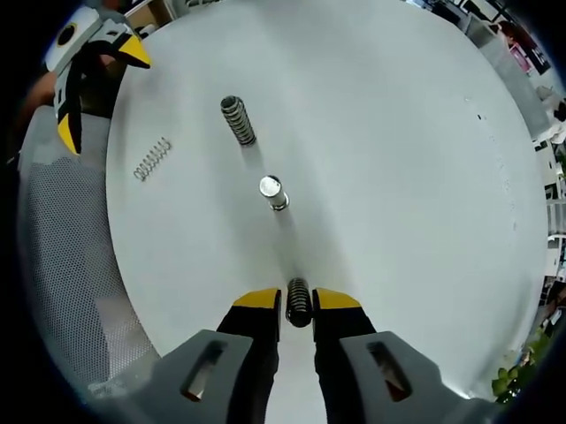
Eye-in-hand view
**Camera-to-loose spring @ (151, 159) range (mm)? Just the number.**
152

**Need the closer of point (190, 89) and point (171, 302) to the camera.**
point (171, 302)

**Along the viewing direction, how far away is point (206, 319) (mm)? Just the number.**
135

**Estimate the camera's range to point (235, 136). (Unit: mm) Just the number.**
140

